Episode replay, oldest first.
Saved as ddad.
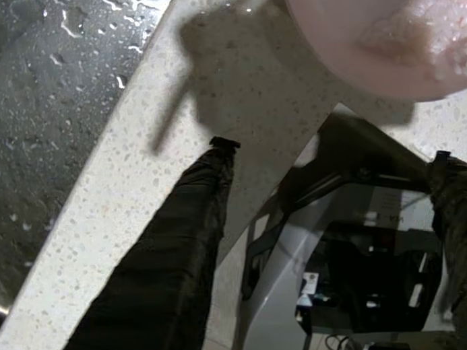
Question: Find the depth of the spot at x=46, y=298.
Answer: 0.323 m

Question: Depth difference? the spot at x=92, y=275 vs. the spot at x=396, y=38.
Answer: 0.071 m

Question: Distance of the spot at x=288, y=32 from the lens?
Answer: 0.248 m

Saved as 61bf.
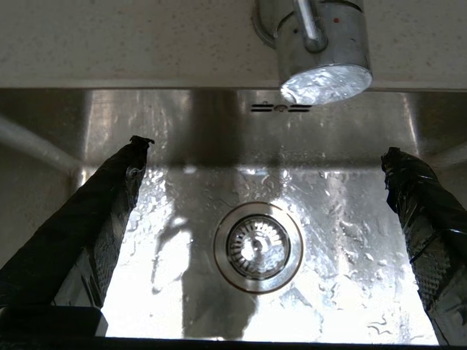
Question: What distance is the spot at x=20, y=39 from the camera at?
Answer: 0.225 m

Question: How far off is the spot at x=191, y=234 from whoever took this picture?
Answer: 0.408 m

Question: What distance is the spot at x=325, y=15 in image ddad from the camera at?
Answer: 0.235 m

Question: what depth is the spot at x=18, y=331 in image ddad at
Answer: 0.334 m

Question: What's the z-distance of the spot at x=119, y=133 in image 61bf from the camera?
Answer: 0.303 m

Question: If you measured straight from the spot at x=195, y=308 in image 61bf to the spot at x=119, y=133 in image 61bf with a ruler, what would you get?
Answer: 0.231 m

